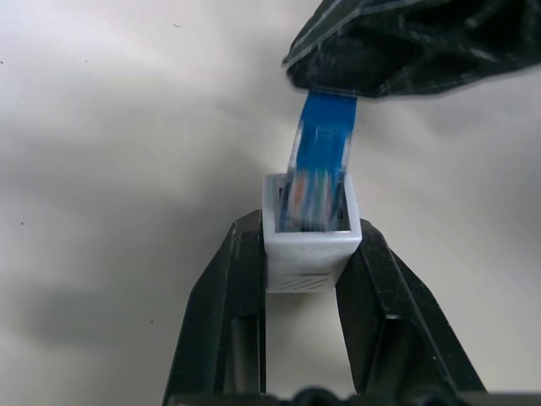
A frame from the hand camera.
dist the surface at (22, 342) to the white coupler @ (310, 248) (centimetres): 8
depth reading for the surface at (518, 35) (centimetres): 6
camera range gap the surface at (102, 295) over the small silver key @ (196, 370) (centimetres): Not visible.
